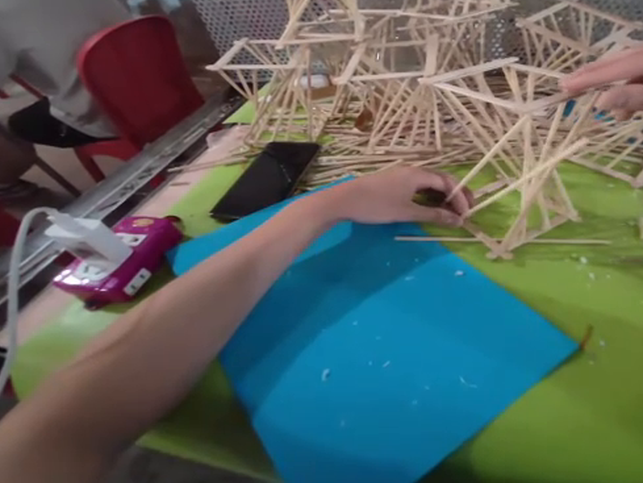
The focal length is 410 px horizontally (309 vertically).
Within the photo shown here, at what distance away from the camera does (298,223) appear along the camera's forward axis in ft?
1.170

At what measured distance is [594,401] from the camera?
274 millimetres

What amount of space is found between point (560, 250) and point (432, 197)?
13.8 cm

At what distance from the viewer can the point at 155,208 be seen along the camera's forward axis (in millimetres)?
505

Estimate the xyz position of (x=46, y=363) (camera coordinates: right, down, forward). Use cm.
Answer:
(-20.3, 11.4, 39.4)

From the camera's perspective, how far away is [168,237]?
43.9 centimetres

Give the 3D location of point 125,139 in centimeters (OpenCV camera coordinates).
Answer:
(-62.3, -44.3, 139.0)

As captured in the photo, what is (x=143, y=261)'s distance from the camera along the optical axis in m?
0.419

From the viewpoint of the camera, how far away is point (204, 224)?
468 mm

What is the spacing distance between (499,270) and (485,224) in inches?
2.71

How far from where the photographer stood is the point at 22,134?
5.137 ft

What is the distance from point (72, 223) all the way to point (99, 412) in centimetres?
17.6

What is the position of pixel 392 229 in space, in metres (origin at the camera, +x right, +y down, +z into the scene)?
(0.070, -0.016, 0.408)

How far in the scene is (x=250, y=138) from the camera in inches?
21.81

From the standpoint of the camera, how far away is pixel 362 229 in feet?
1.368
